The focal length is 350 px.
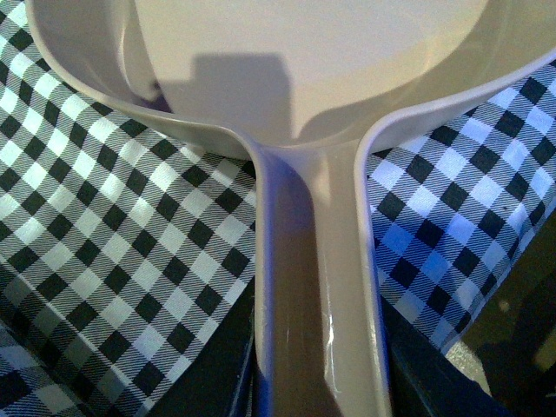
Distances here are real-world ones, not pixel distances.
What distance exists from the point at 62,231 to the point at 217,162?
0.082 meters

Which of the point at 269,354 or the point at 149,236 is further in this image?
the point at 149,236

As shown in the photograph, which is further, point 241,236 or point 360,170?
point 241,236

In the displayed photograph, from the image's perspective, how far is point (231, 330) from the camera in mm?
75

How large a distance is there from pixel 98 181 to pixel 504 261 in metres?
0.194

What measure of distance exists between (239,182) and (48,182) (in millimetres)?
98

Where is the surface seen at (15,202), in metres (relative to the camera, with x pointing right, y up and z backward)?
(-0.131, 0.005, -0.171)

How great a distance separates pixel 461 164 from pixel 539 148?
0.036 meters

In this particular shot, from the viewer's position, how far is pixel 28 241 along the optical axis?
16.4 centimetres

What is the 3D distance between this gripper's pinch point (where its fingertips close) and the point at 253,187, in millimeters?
68

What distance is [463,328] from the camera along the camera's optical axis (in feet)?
0.501

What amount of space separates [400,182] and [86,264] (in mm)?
148

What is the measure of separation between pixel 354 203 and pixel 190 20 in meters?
0.148

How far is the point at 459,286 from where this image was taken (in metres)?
0.149

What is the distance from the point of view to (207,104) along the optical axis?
0.164 m

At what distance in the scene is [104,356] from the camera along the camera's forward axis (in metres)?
0.147

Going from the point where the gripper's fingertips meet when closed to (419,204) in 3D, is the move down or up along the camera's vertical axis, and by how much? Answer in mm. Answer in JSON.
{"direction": "up", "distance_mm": 25}

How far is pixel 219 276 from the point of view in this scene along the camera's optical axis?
152mm

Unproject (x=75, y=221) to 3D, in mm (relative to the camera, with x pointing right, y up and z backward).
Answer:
(-98, -4, -166)

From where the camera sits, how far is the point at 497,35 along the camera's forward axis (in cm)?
14.6

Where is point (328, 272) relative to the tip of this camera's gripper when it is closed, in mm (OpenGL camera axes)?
(5, 6, 10)

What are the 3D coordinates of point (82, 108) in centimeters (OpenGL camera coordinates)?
(-9.9, 5.3, -17.4)

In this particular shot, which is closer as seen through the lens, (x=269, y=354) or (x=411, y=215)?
(x=269, y=354)

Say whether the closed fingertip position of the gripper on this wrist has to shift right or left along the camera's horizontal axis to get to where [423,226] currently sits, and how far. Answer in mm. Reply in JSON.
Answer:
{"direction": "right", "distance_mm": 54}

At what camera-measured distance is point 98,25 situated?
16.4 centimetres
